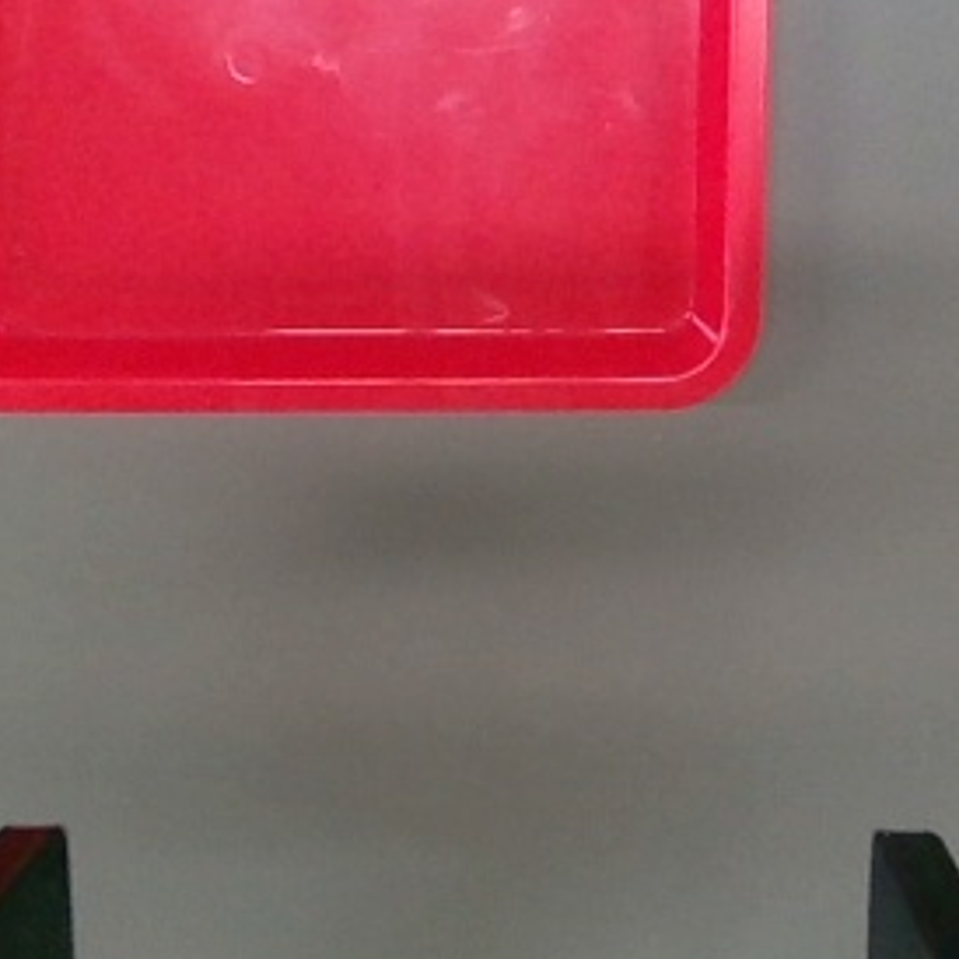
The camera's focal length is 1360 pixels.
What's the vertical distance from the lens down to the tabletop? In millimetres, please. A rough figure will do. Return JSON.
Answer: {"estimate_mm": 534}
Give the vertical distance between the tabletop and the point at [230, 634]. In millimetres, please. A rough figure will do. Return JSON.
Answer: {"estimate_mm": 0}
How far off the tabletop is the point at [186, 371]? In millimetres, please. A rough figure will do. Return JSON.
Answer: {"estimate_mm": 20}
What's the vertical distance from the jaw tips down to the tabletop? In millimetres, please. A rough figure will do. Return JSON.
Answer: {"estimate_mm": 390}
